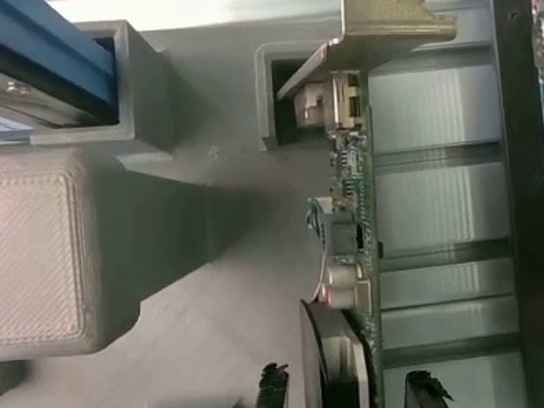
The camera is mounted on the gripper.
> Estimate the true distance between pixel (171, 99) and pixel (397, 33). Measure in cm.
14.4 cm
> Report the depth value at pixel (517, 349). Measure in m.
0.211 m
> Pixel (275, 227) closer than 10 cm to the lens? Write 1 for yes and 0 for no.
0
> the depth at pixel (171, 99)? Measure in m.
0.217 m
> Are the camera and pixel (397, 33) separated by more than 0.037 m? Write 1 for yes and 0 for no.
1
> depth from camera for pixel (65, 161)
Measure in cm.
7.6 cm
